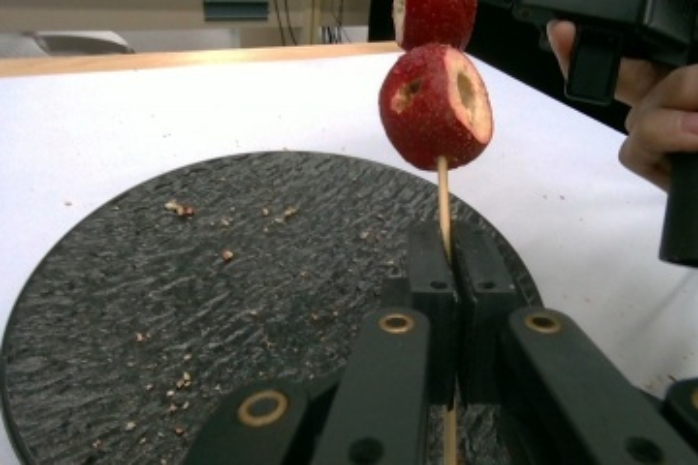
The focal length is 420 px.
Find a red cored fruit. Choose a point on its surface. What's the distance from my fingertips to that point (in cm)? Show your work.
Where the fingertips would meet: pixel (437, 260), depth ≈ 11.4 cm
Red cored fruit: pixel (433, 101), depth ≈ 9.1 cm
Ahead = object depth − fingertip depth = 9.1 − 11.4 = -2.3 cm
Right of the fingertips ≈ -0.3 cm
Down from the fingertips ≈ -3.6 cm
Straight-line distance = √(ahead² + right² + down²) = √((-2.3)² + (-0.3)² + (-3.6)²) = 4.3 cm
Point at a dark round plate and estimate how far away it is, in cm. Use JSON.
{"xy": [154, 322], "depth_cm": 16.2}
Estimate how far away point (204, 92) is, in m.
0.35
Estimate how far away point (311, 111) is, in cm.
35.5
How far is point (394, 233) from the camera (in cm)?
23.3
